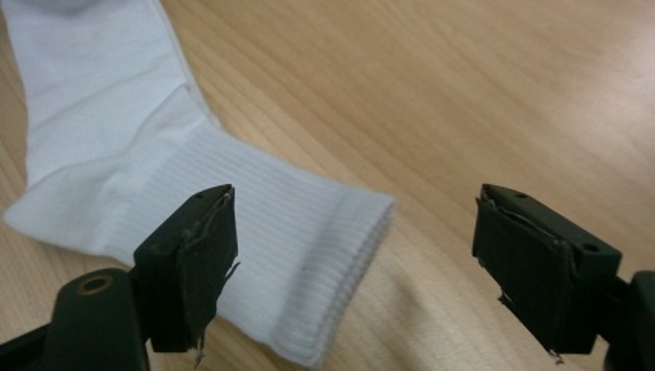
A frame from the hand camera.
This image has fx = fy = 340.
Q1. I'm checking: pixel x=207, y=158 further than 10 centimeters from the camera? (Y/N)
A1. Y.

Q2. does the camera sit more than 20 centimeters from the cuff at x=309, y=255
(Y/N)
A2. N.

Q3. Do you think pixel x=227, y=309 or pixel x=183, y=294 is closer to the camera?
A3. pixel x=183, y=294

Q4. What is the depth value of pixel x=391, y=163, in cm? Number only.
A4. 17.0

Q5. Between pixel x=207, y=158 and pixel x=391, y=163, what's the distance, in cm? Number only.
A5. 9.0

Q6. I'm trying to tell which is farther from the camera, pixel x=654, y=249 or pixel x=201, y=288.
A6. pixel x=654, y=249

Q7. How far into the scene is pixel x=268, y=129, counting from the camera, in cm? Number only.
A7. 17.9

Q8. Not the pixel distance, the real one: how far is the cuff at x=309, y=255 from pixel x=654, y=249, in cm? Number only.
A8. 15.5

